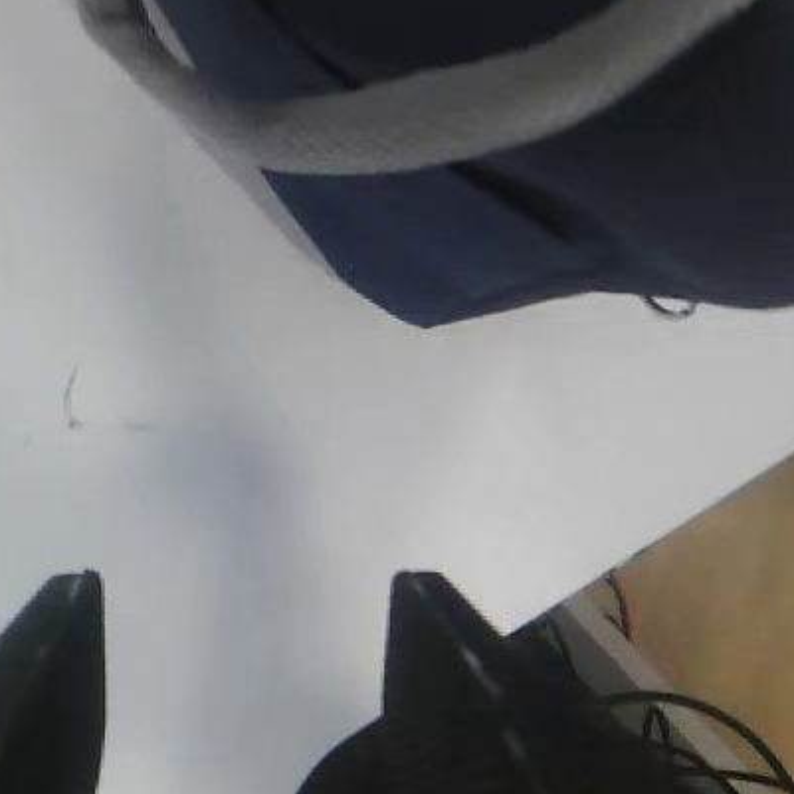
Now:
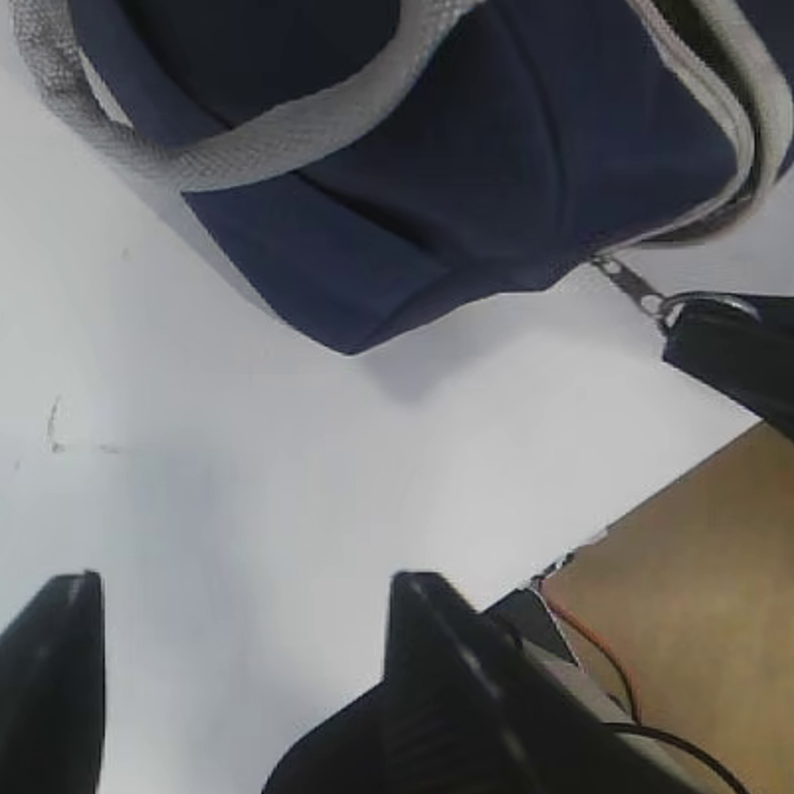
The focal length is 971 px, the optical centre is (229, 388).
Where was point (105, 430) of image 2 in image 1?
[130, 404]
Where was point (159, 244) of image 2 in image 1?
[201, 183]
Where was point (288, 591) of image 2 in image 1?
[328, 587]
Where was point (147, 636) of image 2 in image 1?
[169, 635]
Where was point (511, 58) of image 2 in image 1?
out of view
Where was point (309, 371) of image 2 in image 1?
[368, 339]
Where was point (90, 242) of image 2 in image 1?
[118, 178]
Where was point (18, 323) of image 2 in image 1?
[31, 274]
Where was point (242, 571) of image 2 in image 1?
[279, 565]
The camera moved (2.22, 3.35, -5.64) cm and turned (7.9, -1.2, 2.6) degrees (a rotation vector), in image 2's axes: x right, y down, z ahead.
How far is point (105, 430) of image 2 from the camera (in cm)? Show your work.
Same point in image 1: (130, 404)
Lens distortion: small
Without the rotation = (130, 404) rotated by (-7.9, 1.2, -2.6) degrees = (153, 543)
Parallax in y = 543 - 430 = 113 px
Pixels from centre = 543 - 388 = 155 px
Depth = (focal length · move down - pixels from centre · move ahead) / parallax = (971 · 3.35 - 155 · (-5.64)) / 113 = (3252.85 - (-874.2)) / 113 = 4127.05 / 113 = 36.5 cm
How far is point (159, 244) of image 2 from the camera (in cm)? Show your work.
Same point in image 1: (201, 183)
Lens distortion: small
Without the rotation = (201, 183) rotated by (-7.9, 1.2, -2.6) degrees = (216, 321)
Parallax in y = 321 - 244 = 77 px
Pixels from centre = 321 - 388 = -67 px
Depth = (focal length · move down - pixels from centre · move ahead) / parallax = (971 · 3.35 - (-67) · (-5.64)) / 77 = (3252.85 - 377.88) / 77 = 2874.97 / 77 = 37.3 cm
